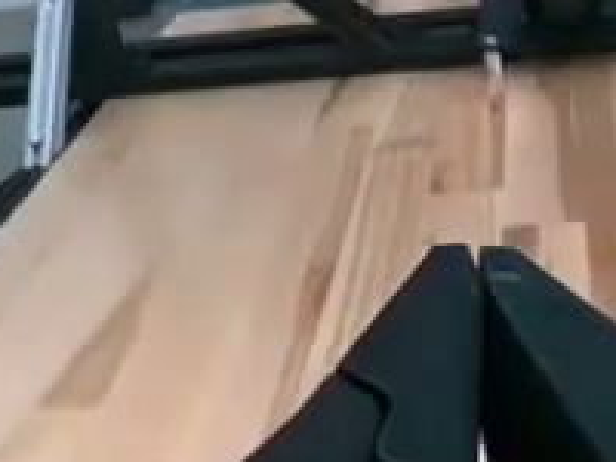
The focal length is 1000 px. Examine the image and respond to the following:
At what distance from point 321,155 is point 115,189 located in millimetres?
141

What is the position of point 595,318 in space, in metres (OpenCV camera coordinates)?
(0.025, 0.007, 0.084)

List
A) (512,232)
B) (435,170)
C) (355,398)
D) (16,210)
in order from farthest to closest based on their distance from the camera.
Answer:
(16,210), (435,170), (512,232), (355,398)

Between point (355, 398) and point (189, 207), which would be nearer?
point (355, 398)

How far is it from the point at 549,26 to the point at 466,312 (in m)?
0.669

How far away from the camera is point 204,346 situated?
0.508 m

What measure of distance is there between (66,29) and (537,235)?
40.1 centimetres

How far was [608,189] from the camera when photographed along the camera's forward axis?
1.829 feet

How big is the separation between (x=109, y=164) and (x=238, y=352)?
265 mm

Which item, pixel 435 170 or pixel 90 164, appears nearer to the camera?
pixel 435 170

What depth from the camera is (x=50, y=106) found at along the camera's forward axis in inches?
29.02

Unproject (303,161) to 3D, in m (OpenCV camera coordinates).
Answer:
(-0.002, -0.047, 0.656)

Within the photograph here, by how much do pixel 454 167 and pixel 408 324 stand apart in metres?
0.538

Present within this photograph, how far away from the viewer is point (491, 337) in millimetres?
85

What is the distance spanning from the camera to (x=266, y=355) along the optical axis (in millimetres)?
493

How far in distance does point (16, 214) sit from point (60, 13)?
159mm

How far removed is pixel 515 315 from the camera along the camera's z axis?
85 millimetres

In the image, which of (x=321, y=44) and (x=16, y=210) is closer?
(x=16, y=210)

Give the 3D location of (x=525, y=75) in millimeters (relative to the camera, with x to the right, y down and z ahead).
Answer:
(158, -113, 707)

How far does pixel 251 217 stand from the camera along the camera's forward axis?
61.1 centimetres

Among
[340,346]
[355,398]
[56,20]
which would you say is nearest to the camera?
[355,398]

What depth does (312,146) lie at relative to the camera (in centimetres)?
67.6

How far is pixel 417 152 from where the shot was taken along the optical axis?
63.8cm
